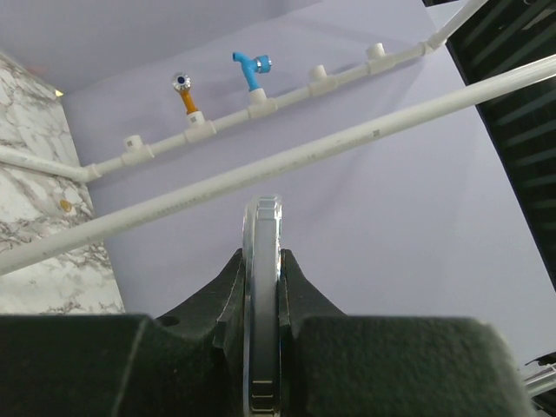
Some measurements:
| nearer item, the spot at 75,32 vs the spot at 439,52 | the spot at 75,32 |
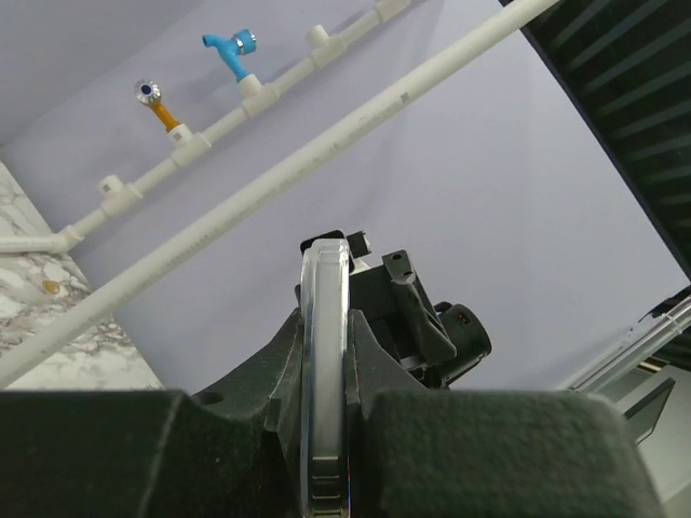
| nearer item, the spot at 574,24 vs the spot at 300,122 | the spot at 300,122 |
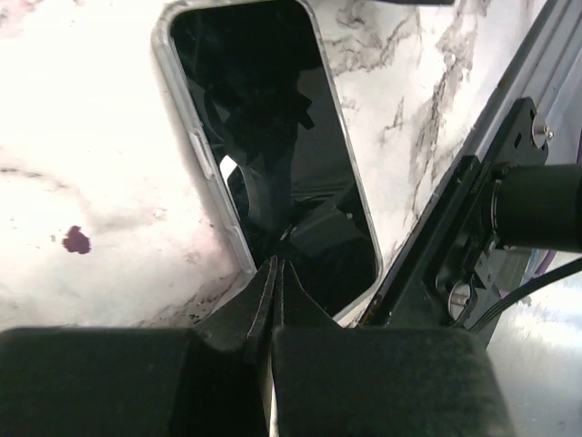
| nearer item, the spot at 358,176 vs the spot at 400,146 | the spot at 358,176 |
